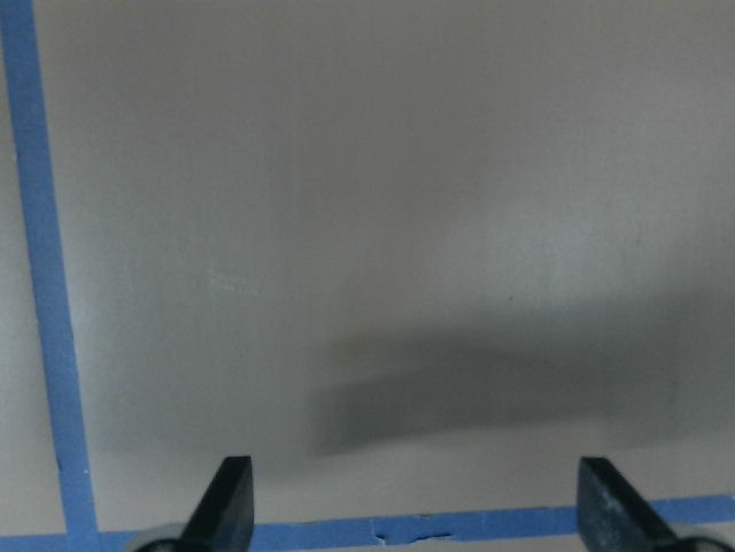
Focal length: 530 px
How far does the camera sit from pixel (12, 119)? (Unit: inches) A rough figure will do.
6 in

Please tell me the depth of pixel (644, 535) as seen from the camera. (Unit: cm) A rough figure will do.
11 cm

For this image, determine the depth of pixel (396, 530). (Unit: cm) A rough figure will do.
18 cm

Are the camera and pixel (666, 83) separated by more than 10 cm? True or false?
True

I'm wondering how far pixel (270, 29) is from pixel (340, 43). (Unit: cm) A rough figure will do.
2 cm

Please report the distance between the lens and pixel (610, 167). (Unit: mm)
163 mm

